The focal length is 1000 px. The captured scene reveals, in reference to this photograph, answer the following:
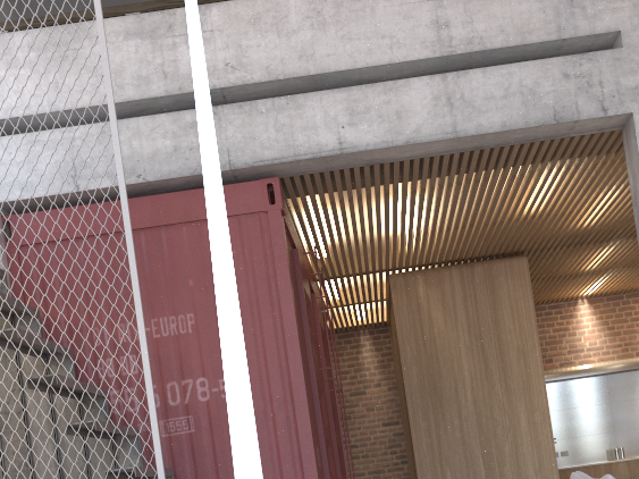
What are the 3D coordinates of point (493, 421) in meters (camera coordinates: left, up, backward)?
(-1.82, -1.88, -10.26)

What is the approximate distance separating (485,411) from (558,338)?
4436 mm

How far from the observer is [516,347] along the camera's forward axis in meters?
10.4

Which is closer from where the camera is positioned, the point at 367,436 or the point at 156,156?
the point at 156,156

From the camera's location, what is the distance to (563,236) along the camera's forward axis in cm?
1039

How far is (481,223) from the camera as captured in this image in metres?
9.29

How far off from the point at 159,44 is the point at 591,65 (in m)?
2.90

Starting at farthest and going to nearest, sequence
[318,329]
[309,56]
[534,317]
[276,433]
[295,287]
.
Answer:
[534,317]
[318,329]
[295,287]
[309,56]
[276,433]

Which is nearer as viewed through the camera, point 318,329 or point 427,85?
point 427,85

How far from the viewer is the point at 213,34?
283 inches

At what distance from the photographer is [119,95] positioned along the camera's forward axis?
7.14 metres

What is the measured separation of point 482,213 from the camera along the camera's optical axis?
898 cm

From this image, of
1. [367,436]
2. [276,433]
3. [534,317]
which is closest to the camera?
[276,433]

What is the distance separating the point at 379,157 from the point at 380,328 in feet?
25.3

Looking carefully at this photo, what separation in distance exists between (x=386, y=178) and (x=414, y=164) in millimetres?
326

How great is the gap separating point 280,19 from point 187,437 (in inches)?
113

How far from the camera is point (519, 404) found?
10284 mm

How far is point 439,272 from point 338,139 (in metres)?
4.00

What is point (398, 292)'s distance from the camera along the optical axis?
1065cm

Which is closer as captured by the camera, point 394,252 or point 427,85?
point 427,85

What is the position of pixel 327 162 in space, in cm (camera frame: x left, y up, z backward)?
(-6, 51, -708)

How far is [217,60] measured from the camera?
7.14m

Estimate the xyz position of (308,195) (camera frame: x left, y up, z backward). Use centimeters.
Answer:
(8, 32, -792)
